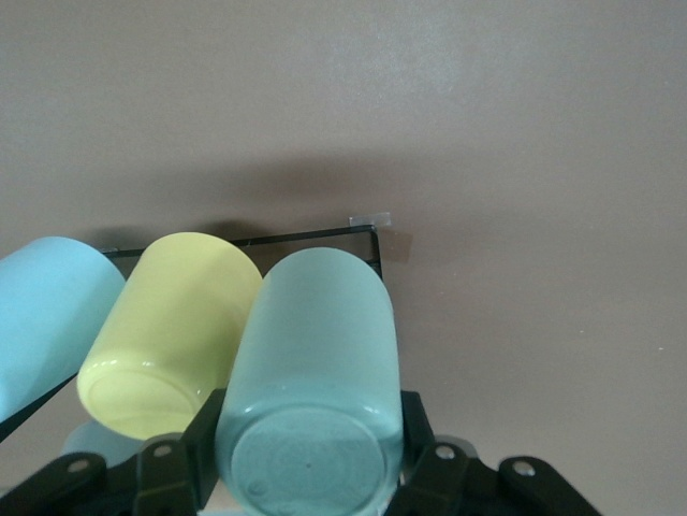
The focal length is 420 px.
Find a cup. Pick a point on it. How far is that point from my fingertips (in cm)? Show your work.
Where the fingertips would meet: pixel (318, 411), depth ≈ 16.4 cm
Cup: pixel (165, 344), depth ≈ 17.1 cm
Forward = object depth - fingertip depth = 17.1 - 16.4 = 0.7 cm
Right of the fingertips ≈ -6.4 cm
Down from the fingertips ≈ -2.5 cm
Straight-line distance = sqrt(forward^2 + right^2 + down^2) = sqrt(0.7^2 + (-6.4)^2 + (-2.5)^2) = 6.9 cm
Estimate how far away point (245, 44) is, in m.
0.272
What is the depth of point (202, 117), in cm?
28.8
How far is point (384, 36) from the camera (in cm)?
26.8
